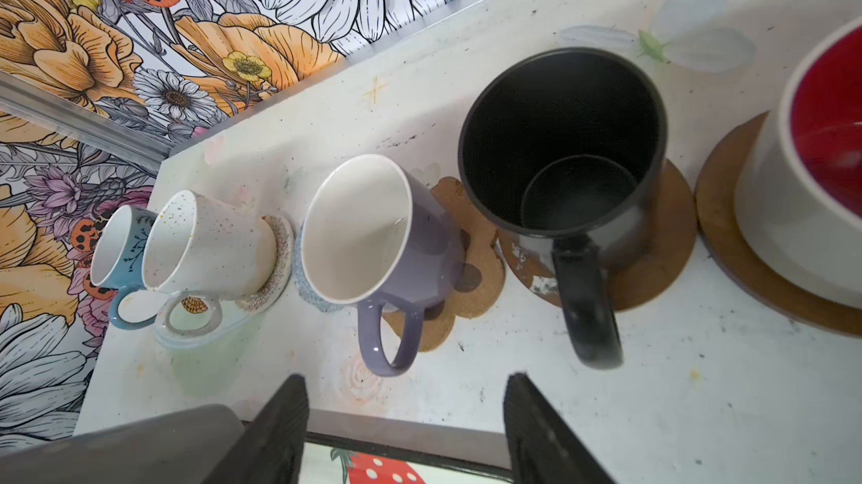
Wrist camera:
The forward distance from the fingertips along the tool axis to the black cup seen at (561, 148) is 143mm.
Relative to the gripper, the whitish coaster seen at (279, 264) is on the left.
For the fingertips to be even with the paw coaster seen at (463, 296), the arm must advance 128mm.
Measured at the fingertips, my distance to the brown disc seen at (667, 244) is 174mm.
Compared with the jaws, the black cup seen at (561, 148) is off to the right.
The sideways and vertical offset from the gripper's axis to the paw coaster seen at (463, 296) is 44mm right and 84mm down.
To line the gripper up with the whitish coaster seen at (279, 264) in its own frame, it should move 130mm left and 139mm down.
